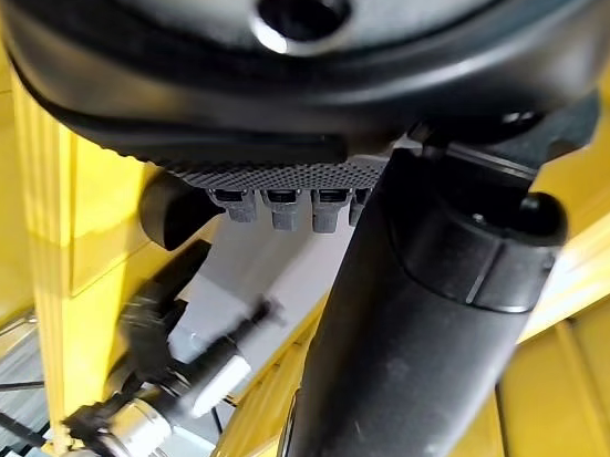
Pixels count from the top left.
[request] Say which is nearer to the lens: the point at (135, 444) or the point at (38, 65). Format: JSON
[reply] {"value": "point at (38, 65)"}
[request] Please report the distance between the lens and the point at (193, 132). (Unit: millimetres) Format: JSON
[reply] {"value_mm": 70}
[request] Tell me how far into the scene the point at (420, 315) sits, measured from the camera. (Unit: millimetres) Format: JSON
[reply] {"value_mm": 70}
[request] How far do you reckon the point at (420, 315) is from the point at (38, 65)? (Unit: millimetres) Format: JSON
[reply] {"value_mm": 84}
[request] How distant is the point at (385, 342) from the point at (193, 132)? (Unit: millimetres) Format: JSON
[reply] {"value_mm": 61}
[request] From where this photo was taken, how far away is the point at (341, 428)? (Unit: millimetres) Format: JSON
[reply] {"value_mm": 80}
